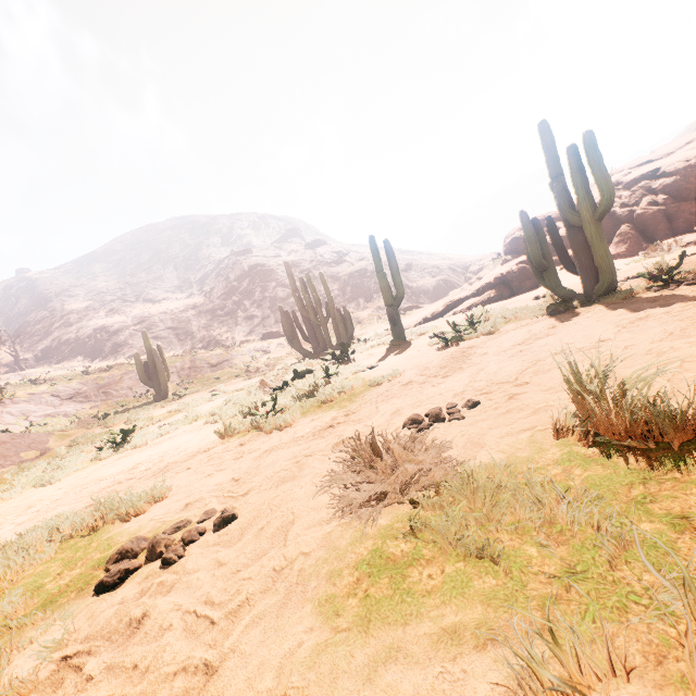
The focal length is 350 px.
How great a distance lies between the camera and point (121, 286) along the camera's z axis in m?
69.8

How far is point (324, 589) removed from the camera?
1501 millimetres

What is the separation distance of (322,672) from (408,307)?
2997 cm

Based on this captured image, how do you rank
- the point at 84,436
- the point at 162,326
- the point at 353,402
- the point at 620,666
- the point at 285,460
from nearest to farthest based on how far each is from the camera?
the point at 620,666
the point at 285,460
the point at 353,402
the point at 84,436
the point at 162,326

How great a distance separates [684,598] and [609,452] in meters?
1.03

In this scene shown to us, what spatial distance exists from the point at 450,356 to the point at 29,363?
2591 inches

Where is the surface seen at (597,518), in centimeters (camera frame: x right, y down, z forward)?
(96, 66, 134)

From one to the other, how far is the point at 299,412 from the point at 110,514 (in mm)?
2576

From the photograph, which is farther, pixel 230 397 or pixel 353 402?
pixel 230 397

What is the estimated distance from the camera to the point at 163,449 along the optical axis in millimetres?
6277

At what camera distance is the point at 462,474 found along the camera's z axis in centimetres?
179

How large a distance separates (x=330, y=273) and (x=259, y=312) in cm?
1307

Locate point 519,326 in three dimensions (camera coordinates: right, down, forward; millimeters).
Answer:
(3370, -417, 6848)

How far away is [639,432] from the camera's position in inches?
70.2

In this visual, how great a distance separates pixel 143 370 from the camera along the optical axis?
19406 mm

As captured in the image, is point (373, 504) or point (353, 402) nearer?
point (373, 504)

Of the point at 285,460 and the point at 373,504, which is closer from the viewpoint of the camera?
the point at 373,504

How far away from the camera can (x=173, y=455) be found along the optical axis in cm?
543

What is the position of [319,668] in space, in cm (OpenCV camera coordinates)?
(-9, 104, 113)

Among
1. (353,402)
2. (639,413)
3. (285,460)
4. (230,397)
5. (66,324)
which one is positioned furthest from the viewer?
(66,324)

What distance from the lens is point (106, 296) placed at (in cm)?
6575

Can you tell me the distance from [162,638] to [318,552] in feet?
2.43

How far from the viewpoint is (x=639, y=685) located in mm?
839
